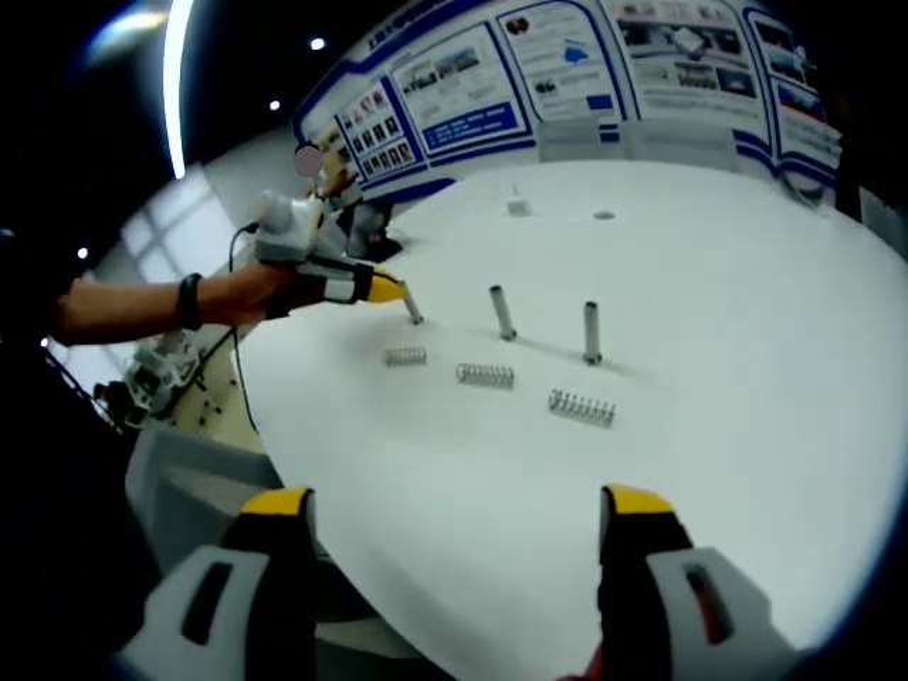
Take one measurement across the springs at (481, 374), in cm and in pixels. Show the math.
True size ≈ 5.4 cm
Opposite edges: (457, 372), (513, 378)
Size in pixels = √((513 - 457)² + (378 - 372)²) = 56 px
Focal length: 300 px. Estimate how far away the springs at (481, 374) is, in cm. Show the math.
Distance = focal length · true size / size in pixels = 300 · 5.4 / 56 = 28.9 cm
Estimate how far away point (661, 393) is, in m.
0.192
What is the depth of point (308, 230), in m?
0.258
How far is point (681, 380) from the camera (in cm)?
19.1
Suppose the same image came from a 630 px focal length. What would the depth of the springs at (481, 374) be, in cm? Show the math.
Distance = focal length · true size / size in pixels = 630 · 5.4 / 56 = 60.8 cm
